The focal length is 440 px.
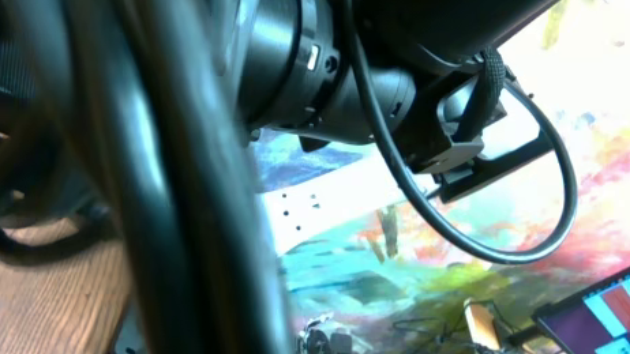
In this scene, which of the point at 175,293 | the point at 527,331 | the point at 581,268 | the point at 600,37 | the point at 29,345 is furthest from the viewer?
the point at 527,331

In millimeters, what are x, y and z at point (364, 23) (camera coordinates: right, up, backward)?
(17, 54, -157)

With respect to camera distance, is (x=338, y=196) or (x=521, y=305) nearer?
(x=338, y=196)

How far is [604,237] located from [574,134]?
0.38 metres

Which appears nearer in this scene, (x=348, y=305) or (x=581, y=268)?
(x=581, y=268)

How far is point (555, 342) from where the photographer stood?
1399 millimetres

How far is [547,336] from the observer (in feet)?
4.55

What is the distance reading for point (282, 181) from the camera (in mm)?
1141

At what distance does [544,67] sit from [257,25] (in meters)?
0.95

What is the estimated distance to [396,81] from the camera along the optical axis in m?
0.18

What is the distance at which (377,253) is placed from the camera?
1.32m

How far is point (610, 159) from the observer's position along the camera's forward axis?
105.4cm

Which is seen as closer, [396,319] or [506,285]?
[506,285]

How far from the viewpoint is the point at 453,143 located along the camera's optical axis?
0.20m

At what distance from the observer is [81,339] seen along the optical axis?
0.41m

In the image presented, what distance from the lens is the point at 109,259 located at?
0.48m

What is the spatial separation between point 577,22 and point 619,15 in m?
0.07

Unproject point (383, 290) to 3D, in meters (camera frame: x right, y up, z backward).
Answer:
(0.220, -0.367, -1.427)

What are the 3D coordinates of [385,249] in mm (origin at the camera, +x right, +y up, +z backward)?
(205, -215, -1309)

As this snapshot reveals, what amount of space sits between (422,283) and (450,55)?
1322 mm

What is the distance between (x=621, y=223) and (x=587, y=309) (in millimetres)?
295

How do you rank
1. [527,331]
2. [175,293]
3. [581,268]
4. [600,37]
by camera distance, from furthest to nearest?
[527,331], [581,268], [600,37], [175,293]

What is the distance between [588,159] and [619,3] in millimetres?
368
